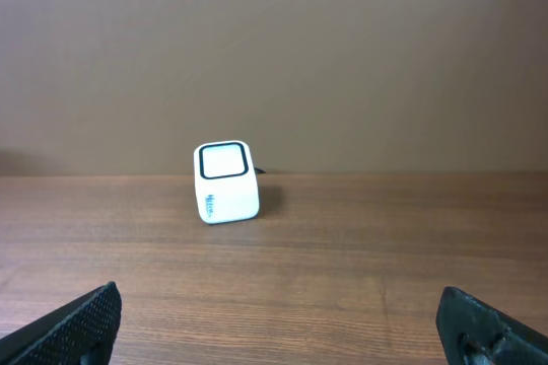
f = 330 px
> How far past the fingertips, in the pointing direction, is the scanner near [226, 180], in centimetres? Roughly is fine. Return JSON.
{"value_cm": 36}
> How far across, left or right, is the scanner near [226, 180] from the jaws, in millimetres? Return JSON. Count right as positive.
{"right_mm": -77}
